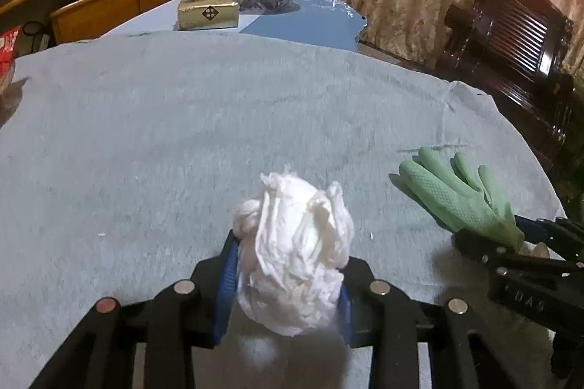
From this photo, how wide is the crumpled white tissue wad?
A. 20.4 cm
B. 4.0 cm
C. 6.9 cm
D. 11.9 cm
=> B. 4.0 cm
